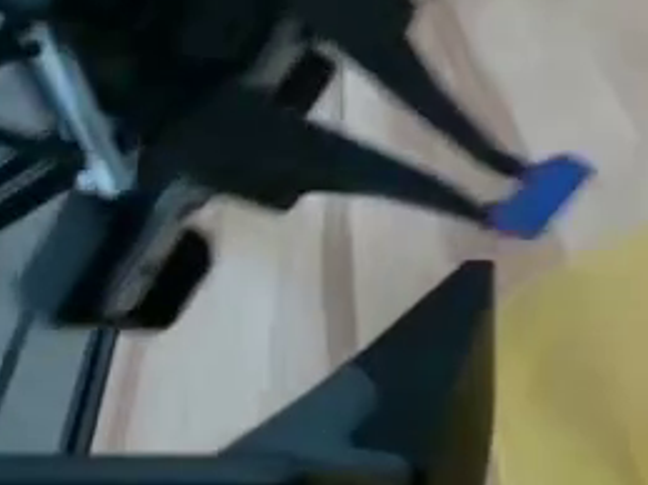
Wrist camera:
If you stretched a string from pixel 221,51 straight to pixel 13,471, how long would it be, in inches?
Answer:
I'd say 7.7 inches.
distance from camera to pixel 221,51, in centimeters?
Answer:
Estimated at 22.6 centimeters.
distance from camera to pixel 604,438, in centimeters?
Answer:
23.3 centimeters, roughly.
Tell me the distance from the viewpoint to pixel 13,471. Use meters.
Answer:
Close to 0.040 meters.
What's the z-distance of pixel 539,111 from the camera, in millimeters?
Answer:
Close to 345 millimeters.
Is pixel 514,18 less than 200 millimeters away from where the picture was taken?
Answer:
No
